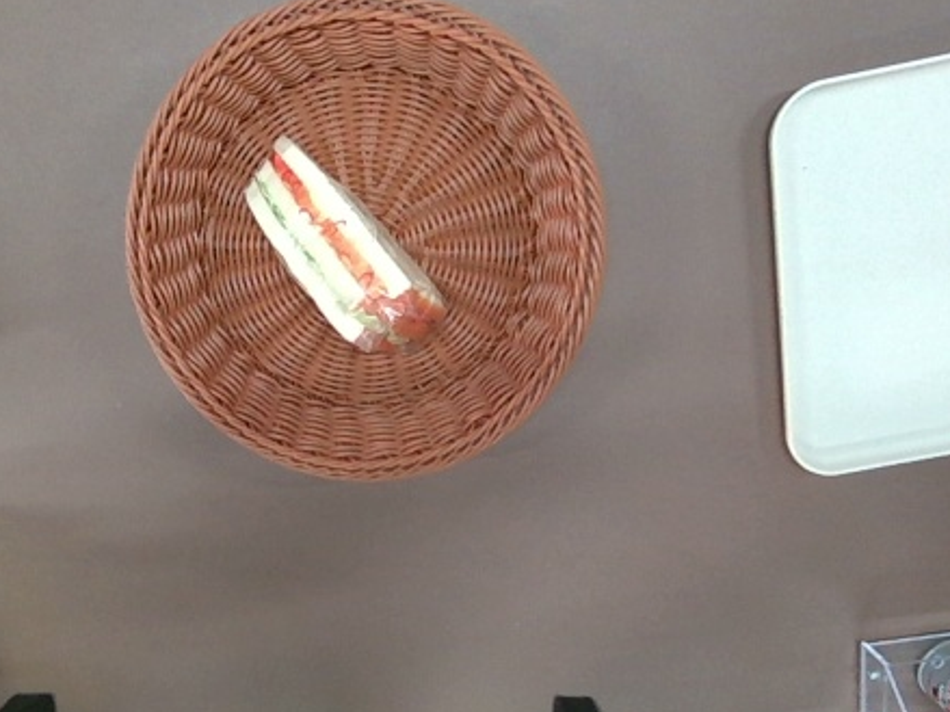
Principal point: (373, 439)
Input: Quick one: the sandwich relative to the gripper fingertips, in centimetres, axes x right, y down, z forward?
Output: (-0.5, -15.7, 30.3)
